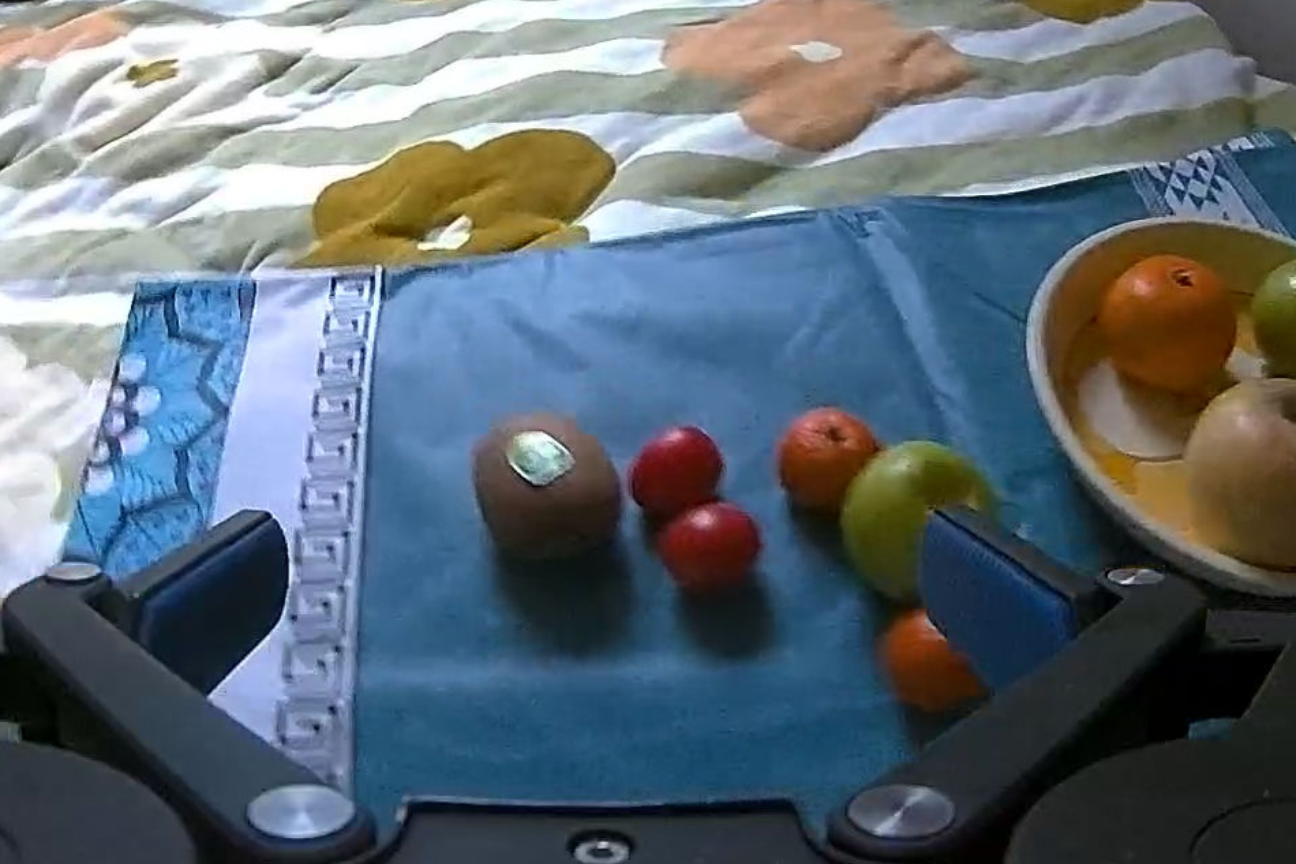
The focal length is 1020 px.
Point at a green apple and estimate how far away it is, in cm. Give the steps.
Position in the image: (901, 504)
Endpoints: (856, 573), (956, 452)
Size in pixels = √((956 - 856)² + (573 - 452)²) = 157 px
True size ≈ 5.0 cm
Depth = focal length × true size / size in pixels = 1020 × 5.0 / 157 = 32.5 cm
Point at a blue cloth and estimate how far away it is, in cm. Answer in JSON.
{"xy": [757, 298], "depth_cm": 44.6}
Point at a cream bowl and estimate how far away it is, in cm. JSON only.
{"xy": [1047, 329], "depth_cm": 37.2}
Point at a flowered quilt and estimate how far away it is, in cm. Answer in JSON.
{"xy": [484, 52], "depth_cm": 101.5}
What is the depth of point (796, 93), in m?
0.911
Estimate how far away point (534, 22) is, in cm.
105.1
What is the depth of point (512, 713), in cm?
30.9
